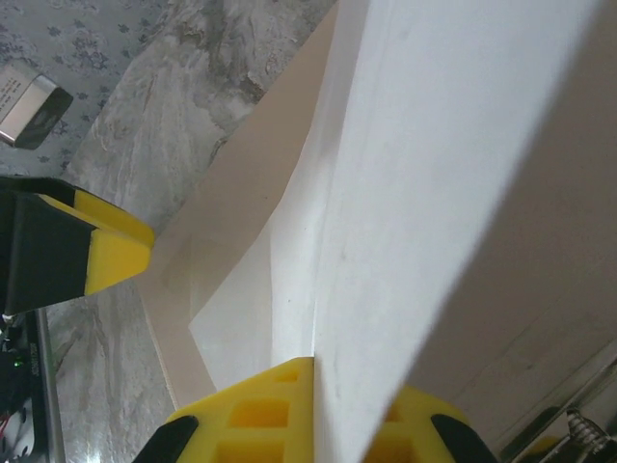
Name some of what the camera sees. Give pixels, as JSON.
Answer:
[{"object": "sheet", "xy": [434, 146]}]

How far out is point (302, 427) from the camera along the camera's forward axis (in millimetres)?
60

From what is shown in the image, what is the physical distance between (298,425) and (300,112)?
0.227 metres

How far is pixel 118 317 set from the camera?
321mm

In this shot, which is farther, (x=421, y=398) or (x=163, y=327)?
(x=163, y=327)

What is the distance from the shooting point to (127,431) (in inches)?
10.48

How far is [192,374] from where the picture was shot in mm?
243

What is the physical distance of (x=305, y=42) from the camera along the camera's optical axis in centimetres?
28.2

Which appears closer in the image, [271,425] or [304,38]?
[271,425]

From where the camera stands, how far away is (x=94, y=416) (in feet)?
0.977

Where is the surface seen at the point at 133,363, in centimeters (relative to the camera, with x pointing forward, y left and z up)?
(28.8, 13.6, -10.1)

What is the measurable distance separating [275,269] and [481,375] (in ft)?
0.404

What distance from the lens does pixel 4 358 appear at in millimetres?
386

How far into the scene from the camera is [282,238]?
0.231 m

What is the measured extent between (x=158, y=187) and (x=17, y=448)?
26.8 cm

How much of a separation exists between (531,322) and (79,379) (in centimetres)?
35.8

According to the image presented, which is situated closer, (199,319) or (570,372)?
(570,372)

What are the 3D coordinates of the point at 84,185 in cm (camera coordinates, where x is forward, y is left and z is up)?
(46.6, 28.1, 5.8)
